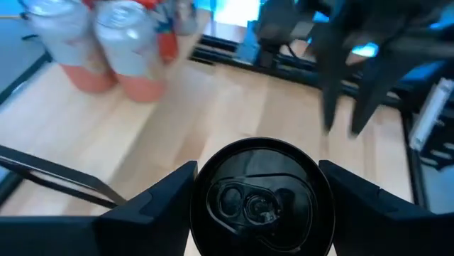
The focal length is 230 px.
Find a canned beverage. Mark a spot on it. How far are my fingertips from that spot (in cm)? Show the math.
Where the fingertips would meet: pixel (250, 170), depth ≈ 11.0 cm
Canned beverage: pixel (123, 25), depth ≈ 25.3 cm
Ahead = object depth - fingertip depth = 25.3 - 11.0 = 14.3 cm
Right of the fingertips ≈ -12.7 cm
Down from the fingertips ≈ -13.5 cm
Straight-line distance = √(ahead² + right² + down²) = √(14.3² + (-12.7)² + (-13.5)²) = 23.4 cm
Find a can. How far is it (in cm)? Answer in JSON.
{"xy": [186, 14], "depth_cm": 40.3}
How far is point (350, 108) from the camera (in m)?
0.552
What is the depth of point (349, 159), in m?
0.478
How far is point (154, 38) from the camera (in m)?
0.291
